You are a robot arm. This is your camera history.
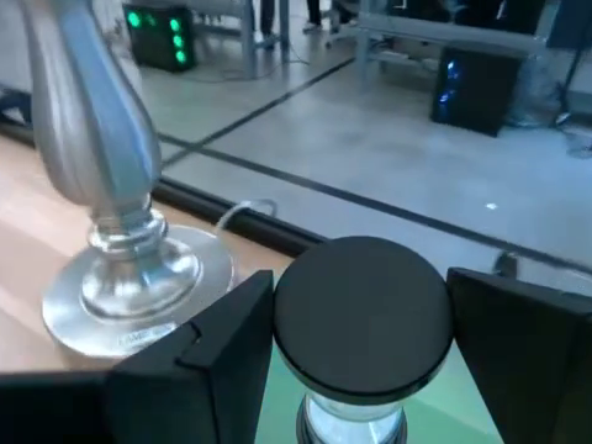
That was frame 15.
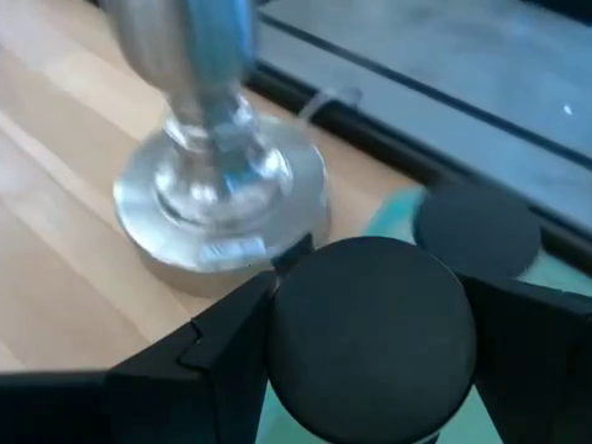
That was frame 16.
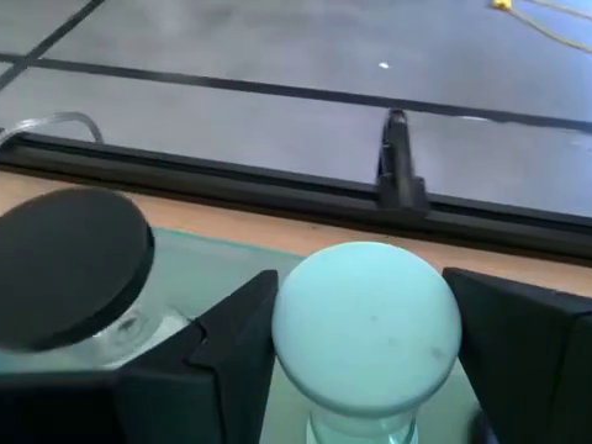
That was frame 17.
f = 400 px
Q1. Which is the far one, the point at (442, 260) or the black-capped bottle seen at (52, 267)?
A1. The point at (442, 260)

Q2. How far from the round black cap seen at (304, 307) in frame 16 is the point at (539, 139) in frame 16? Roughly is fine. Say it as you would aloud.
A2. One hundred eighty-one centimetres

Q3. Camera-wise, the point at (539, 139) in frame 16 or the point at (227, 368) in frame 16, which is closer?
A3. The point at (227, 368) in frame 16

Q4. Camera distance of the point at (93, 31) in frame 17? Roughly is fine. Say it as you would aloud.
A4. Two hundred eleven centimetres

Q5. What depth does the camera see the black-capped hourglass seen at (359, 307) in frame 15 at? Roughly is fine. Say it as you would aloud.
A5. Ten centimetres

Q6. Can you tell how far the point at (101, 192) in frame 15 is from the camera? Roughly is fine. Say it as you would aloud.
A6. Twenty-two centimetres

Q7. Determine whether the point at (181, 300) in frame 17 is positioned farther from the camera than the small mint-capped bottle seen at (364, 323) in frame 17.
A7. Yes

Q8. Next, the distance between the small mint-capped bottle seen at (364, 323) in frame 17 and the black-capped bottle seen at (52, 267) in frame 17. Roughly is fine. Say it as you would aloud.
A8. Eight centimetres

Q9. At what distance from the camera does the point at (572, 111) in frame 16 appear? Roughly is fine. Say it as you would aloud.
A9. One hundred sixty-five centimetres

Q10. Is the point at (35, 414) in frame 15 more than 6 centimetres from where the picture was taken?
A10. No

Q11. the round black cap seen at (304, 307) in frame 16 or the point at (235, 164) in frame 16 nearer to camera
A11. The round black cap seen at (304, 307) in frame 16

